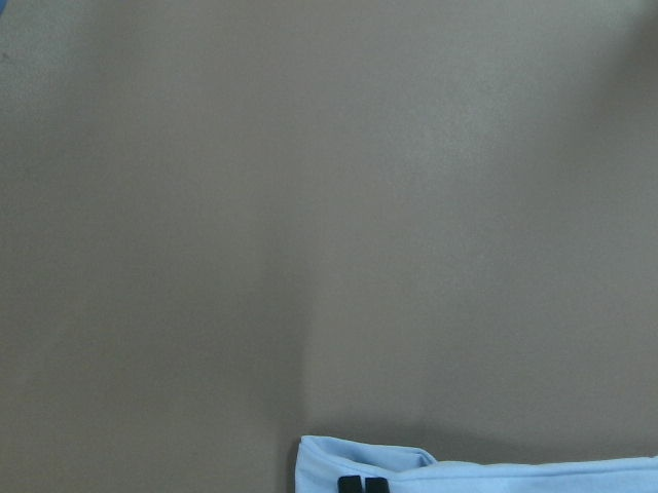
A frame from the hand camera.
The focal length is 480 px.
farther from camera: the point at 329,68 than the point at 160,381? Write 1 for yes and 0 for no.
1
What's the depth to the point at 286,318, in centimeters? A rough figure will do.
21
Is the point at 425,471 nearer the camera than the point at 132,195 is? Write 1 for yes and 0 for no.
1
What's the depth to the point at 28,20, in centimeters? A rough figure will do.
22
